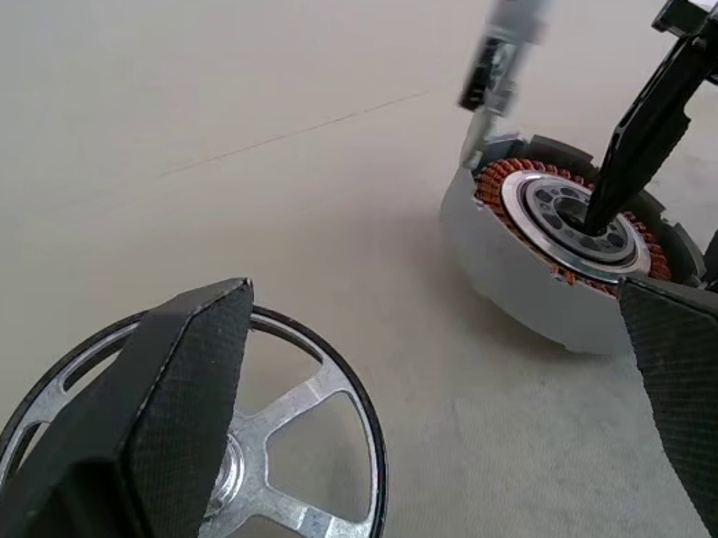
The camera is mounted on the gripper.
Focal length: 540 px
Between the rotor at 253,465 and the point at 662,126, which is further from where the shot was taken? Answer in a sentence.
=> Comparing how far the point at 662,126 and the rotor at 253,465 are from the camera, the farther is the point at 662,126.
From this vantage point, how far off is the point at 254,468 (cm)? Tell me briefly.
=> The depth of the point at 254,468 is 12.5 cm.
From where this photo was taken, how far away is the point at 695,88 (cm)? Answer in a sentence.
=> Judging by eye, the point at 695,88 is 17.2 cm from the camera.
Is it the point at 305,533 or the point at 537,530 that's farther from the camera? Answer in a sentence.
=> Of the pair the point at 305,533 and the point at 537,530, the one farther out is the point at 537,530.
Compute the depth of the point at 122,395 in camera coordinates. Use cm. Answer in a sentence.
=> Relative to the camera, the point at 122,395 sits at a depth of 6.2 cm.
